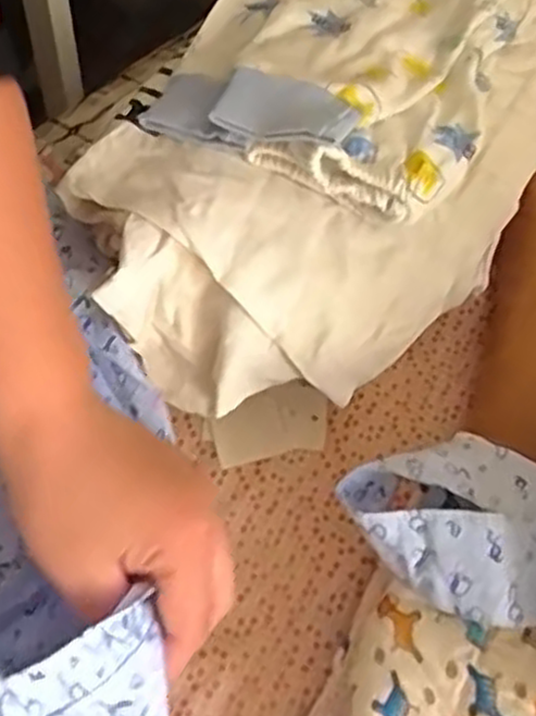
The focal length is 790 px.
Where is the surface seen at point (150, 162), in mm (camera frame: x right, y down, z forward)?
(-61, -101, 392)

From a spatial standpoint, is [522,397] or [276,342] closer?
[276,342]

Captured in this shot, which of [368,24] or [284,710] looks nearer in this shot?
[284,710]

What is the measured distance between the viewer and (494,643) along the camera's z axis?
1.146 ft

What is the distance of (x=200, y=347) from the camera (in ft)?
1.335

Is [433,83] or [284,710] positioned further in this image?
[433,83]

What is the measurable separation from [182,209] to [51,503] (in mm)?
143

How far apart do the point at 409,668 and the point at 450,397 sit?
0.156 meters

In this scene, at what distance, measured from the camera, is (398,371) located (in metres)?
0.467

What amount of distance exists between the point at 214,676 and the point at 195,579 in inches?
3.62

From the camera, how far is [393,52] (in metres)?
0.423

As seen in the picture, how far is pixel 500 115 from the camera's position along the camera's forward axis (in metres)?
0.450

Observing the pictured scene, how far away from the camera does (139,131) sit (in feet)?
1.323

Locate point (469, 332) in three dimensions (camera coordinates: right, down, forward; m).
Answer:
(0.119, -0.018, 0.481)

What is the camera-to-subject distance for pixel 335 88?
15.17 inches

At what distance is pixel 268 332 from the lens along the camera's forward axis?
1.272 ft

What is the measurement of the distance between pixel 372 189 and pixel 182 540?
180 mm

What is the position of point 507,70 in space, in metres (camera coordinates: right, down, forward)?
(0.151, -0.182, 0.481)

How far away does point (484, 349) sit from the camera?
474 mm

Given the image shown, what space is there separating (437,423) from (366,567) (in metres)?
0.087

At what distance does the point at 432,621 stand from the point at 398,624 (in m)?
0.014
